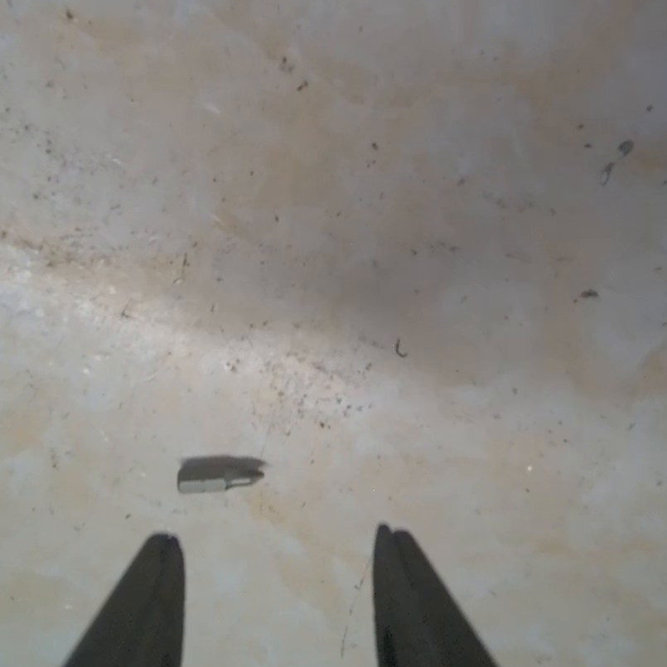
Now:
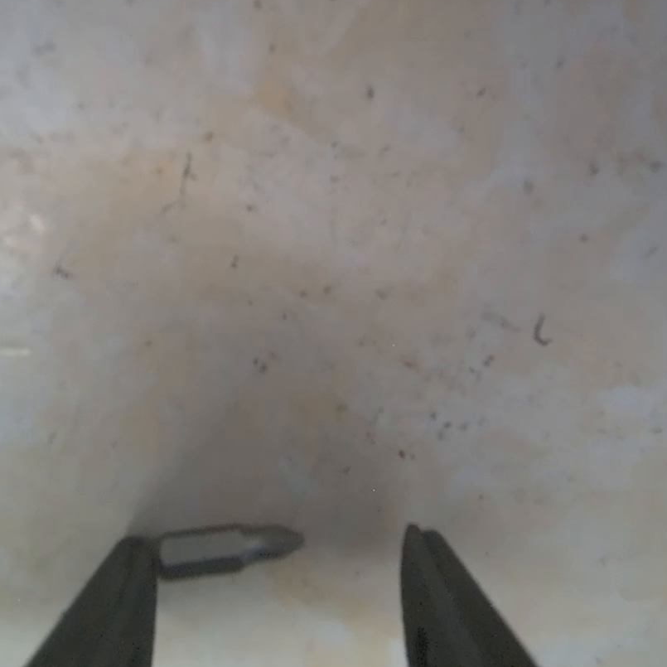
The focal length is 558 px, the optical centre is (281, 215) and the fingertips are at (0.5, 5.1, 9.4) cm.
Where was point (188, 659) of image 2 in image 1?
[200, 557]
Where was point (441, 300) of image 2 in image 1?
[333, 329]
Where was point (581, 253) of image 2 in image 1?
[416, 300]
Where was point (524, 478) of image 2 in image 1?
[407, 445]
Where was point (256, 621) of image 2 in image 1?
[241, 533]
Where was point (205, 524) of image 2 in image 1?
[205, 455]
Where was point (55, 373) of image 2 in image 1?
[122, 368]
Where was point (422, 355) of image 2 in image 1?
[326, 362]
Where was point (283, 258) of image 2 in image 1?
[239, 305]
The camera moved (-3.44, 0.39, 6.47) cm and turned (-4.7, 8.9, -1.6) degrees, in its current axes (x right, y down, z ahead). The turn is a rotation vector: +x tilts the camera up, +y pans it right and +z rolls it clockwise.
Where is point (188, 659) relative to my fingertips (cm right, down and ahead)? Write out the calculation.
Match in image 1: (200, 557)
Lens distortion: small
With the camera's turn undone = (200, 557) rotated by (4.7, -8.9, 1.6) degrees = (106, 504)
Shift in y = 504 - 659 = -155 px
Pixels from centre = 504 - 215 = 289 px
Depth = (focal length * move down - pixels from centre * move ahead) / shift = (558 * 0.39 - 289 * 6.47) / (-155) = (217.62 - 1869.83) / (-155) = -1652.21 / (-155) = 10.7 cm
Right of the camera ≈ -1.8 cm
Down from the camera ≈ 8.0 cm
From the fingertips = (right, down, depth) - fingertips = (-1.8, 8.0, 10.7) - (0.5, 5.1, 9.4) = (-2.3, 2.9, 1.3) cm
Is that point where the fingertips would close? no
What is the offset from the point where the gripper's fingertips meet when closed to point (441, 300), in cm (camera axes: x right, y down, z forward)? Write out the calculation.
Match in image 1: (333, 329)
Lens distortion: small
With the camera's turn undone = (333, 329) rotated by (4.7, -8.9, 1.6) degrees = (243, 282)
Shift in x = 243 - 441 = -198 px
Pixels from centre = 243 - 281 = -38 px
Depth = (focal length * move right - pixels from centre * move ahead) / shift = (558 * (-3.44) - (-38) * 6.47) / (-198) = (-1919.52 - (-245.86)) / (-198) = -1673.66 / (-198) = 8.5 cm
Right of the camera = (x - centre x) * depth / focal length = (441 - 281) * 8.5 / 558 = 2.4 cm
Down from the camera = (y - centre y) * depth / focal length = (300 - 215) * 8.5 / 558 = 1.3 cm
From the fingertips = (right, down, depth) - fingertips = (2.4, 1.3, 8.5) - (0.5, 5.1, 9.4) = (1.9, -3.8, -0.9) cm
Is that point where the fingertips would close? no
